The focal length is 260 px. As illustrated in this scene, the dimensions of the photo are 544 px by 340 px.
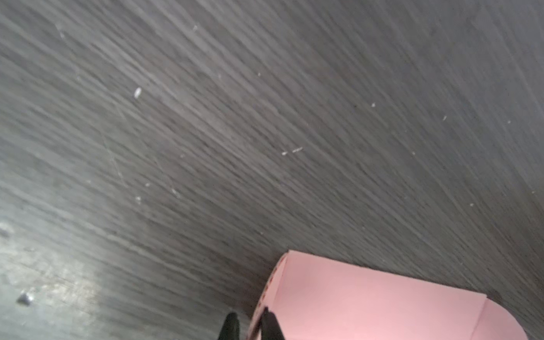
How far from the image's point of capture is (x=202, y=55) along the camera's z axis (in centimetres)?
8.6

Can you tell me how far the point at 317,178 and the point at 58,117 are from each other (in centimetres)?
9.2

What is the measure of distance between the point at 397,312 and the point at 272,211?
0.093 metres

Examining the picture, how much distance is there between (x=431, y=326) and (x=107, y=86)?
0.193m

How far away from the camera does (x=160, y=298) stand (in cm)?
9.3

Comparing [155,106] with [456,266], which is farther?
[456,266]

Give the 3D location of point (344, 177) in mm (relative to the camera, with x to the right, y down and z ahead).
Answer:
(31, 4, 117)

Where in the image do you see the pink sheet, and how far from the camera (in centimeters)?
(378, 324), 13.7 centimeters

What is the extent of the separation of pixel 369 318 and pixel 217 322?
0.079 m

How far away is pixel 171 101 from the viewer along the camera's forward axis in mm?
84

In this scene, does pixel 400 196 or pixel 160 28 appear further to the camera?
pixel 400 196

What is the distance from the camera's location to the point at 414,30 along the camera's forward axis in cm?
11.9

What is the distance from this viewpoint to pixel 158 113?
0.083m

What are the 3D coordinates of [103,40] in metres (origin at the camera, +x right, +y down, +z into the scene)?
(-0.050, -0.036, 0.074)

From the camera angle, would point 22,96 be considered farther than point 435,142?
No

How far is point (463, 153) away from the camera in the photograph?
14.4 centimetres

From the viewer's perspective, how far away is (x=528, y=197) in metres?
0.174

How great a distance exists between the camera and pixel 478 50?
136 mm
